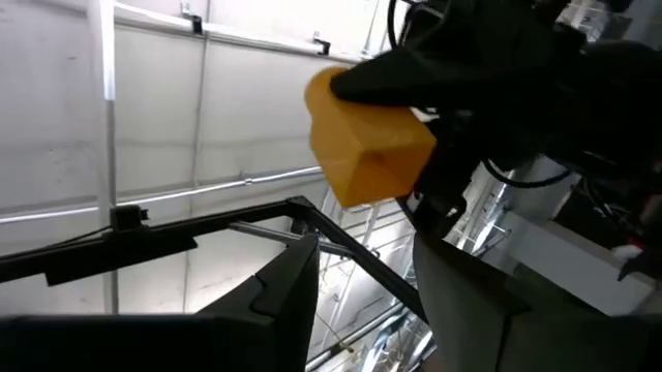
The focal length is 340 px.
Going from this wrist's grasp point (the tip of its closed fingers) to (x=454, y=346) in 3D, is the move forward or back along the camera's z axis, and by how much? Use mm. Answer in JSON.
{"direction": "back", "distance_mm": 33}

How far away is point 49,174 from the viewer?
1.647 metres

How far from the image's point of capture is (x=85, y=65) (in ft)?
5.068

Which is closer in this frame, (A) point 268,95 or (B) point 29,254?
(B) point 29,254

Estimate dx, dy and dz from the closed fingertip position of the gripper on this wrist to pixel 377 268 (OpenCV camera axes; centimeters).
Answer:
(8.9, 16.1, 64.5)

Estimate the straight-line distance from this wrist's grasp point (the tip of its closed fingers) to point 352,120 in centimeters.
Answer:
4.3

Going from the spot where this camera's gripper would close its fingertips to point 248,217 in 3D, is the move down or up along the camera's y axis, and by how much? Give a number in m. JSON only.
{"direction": "down", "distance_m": 0.051}

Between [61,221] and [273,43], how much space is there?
1.566 meters

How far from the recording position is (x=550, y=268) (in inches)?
181.20

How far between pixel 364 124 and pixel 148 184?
215.1 centimetres

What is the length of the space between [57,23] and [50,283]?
4.648ft

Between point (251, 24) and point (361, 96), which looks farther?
point (251, 24)

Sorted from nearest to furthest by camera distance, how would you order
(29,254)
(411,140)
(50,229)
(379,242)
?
(411,140) → (29,254) → (50,229) → (379,242)

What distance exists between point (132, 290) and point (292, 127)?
1.558 m

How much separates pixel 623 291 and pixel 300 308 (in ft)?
18.352

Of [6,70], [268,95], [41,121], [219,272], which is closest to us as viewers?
[6,70]

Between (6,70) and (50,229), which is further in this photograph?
(50,229)

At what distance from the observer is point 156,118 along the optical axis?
1823 mm

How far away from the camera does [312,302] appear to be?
9.0 cm

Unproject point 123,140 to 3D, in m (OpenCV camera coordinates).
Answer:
(-1.112, -0.259, 1.762)

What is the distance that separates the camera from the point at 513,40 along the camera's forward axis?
0.134 metres

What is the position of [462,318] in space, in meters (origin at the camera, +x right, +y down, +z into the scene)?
(0.028, 0.028, 0.072)

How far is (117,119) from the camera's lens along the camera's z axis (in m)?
1.701

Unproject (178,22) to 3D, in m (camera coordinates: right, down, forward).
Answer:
(-0.773, -0.834, 1.658)

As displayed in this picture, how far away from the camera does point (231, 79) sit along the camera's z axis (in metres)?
2.008

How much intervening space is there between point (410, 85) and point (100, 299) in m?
2.628

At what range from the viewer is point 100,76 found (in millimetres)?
1181
